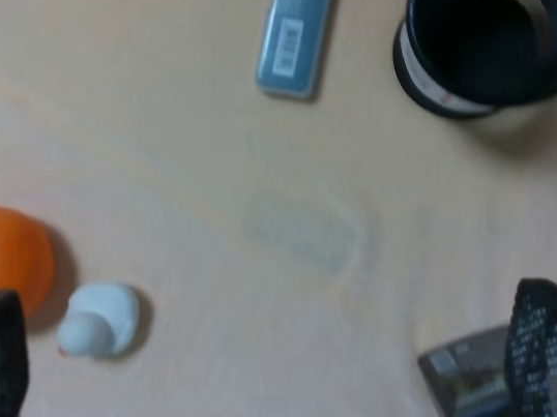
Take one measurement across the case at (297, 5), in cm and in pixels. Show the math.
Real span ≈ 3.4 cm
Endpoints: (272, 0), (329, 11)
Apparent span = sqrt((329 - 272)^2 + (11 - 0)^2) = 58 px
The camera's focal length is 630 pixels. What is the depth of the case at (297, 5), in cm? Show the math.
Depth = focal length * real span / apparent span = 630 * 3.4 / 58 = 36.9 cm
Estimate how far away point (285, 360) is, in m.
0.384
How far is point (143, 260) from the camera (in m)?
0.395
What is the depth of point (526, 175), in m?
0.367
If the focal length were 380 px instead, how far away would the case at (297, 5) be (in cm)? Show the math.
Depth = focal length * real span / apparent span = 380 * 3.4 / 58 = 22.3 cm
